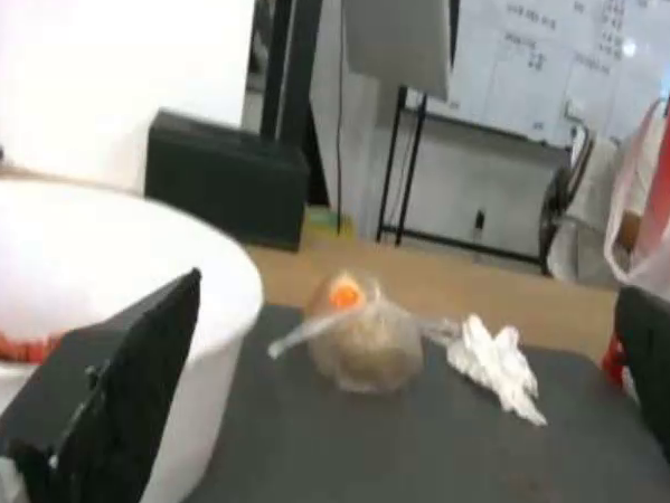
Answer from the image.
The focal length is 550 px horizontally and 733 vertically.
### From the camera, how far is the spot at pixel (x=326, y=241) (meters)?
About 0.816 m.

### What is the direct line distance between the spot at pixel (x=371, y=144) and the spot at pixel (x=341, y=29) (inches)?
Approximately 21.5 in.

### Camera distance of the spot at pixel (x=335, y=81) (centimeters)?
Looks like 307.1 cm.

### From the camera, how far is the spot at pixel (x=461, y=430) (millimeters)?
It's roughly 451 mm from the lens.

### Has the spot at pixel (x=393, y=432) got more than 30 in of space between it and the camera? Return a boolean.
False

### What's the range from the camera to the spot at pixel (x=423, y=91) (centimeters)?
Estimated at 195.7 cm.

